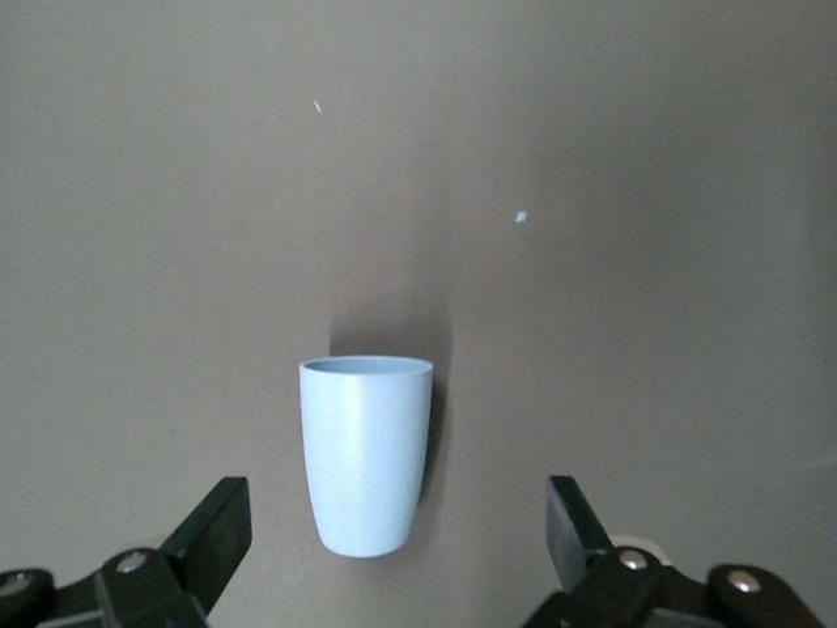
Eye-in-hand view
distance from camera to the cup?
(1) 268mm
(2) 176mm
(1)
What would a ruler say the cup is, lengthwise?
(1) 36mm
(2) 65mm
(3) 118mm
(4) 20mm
(3)
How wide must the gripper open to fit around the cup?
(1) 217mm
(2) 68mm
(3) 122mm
(2)
